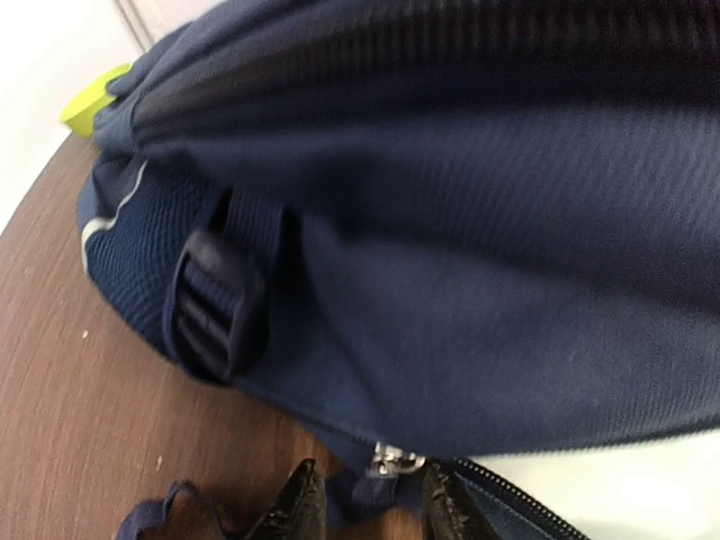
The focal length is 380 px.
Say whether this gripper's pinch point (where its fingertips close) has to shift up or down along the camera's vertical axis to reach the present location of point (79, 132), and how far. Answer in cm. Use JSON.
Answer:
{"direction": "up", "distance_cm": 22.6}

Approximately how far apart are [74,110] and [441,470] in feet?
1.798

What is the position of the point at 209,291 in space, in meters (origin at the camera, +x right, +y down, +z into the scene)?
(-0.042, 0.003, 0.094)

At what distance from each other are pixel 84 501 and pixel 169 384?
9.1 centimetres

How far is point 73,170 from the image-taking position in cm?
33.1

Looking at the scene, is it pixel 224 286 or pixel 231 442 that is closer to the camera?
pixel 224 286

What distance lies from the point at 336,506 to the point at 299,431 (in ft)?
0.122

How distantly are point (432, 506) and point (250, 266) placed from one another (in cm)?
7.5

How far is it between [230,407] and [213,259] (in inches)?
3.80

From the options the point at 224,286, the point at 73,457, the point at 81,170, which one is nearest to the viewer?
the point at 224,286

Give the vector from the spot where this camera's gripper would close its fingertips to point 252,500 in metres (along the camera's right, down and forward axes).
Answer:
(-0.051, 0.040, 0.045)

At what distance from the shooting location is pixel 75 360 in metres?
0.192

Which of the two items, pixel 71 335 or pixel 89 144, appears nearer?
pixel 71 335

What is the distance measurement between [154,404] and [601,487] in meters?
0.210

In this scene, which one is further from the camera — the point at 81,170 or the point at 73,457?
the point at 81,170

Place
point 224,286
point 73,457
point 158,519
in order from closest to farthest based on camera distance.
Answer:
point 224,286 < point 158,519 < point 73,457

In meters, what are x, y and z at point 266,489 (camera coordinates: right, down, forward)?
(-0.044, 0.088, 0.139)

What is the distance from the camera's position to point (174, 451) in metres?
0.153

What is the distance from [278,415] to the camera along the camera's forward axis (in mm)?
156

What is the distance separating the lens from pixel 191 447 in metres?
0.154

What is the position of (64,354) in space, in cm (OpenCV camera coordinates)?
(-20.7, 5.0, 19.6)

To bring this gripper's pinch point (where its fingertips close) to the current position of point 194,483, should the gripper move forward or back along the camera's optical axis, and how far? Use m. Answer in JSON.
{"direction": "forward", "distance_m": 0.051}

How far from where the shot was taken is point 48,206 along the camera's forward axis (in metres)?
0.305

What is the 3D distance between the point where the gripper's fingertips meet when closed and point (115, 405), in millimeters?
164

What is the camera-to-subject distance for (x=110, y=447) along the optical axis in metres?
0.158

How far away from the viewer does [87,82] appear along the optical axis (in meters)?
0.443

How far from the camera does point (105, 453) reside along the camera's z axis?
0.514 ft
